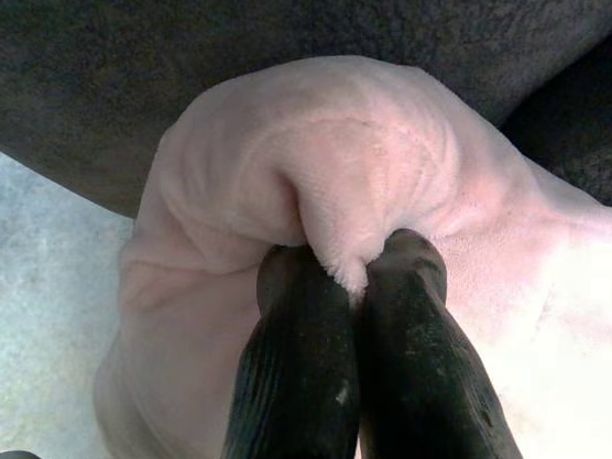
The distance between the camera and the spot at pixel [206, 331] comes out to 10.8 centimetres.
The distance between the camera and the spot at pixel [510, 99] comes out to 13.1 centimetres.
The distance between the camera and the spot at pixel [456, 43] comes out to 10.1 centimetres.
